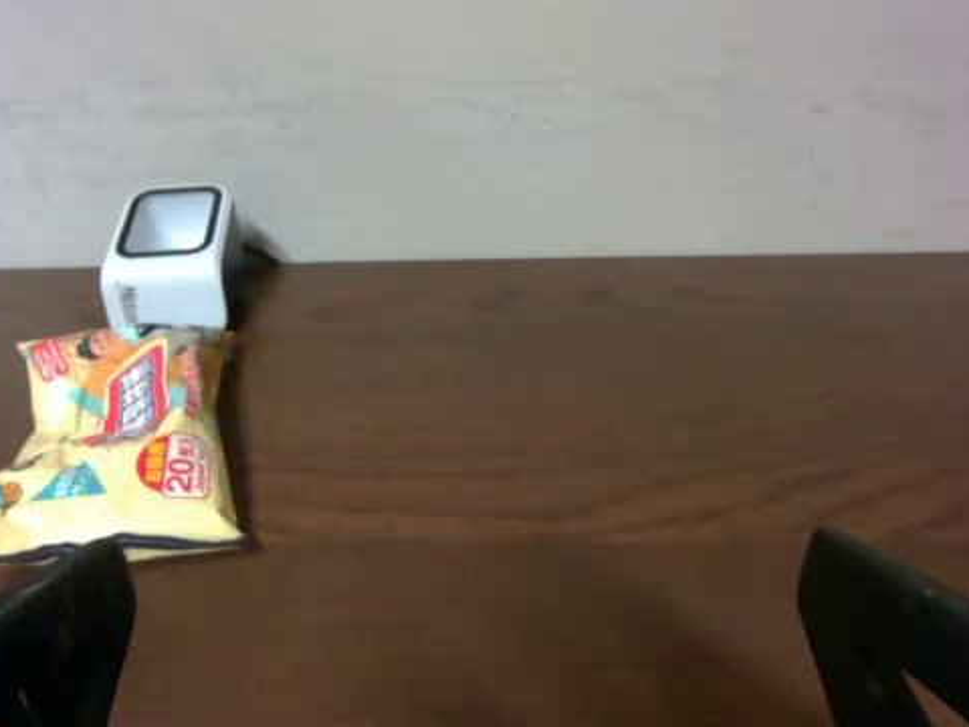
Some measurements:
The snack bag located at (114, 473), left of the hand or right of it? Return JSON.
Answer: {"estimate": "left"}
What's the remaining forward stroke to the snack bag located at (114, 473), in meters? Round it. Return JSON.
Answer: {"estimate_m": 0.18}
